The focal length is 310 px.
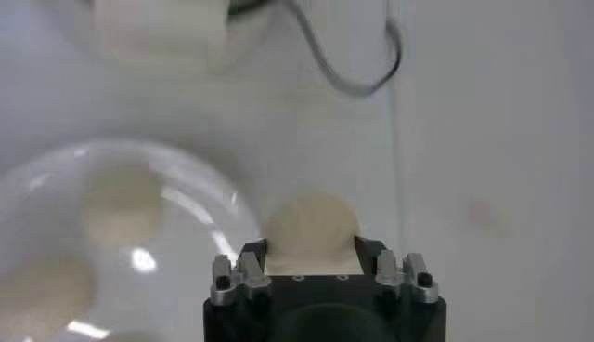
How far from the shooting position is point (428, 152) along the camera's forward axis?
447 millimetres

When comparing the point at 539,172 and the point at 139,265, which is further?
the point at 139,265

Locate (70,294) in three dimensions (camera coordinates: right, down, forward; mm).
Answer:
(-241, 123, 318)

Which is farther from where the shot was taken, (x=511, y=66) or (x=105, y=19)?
(x=511, y=66)

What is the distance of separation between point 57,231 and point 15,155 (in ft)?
0.293

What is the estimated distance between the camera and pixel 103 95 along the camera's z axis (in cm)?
34.9

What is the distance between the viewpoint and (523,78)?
32.4cm

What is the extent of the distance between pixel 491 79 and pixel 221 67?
1.097 ft

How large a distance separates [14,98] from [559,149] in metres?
0.555

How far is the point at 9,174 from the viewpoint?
292mm

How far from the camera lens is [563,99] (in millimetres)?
292

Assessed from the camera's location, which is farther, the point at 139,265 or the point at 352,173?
the point at 352,173

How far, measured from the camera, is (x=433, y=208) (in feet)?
1.442

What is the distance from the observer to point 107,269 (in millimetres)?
334

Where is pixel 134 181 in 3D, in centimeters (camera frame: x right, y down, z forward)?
(-18.7, 0.6, 34.3)

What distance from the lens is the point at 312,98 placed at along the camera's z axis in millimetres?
451

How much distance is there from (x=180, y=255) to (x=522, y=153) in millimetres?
402

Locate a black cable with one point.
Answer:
(327, 69)
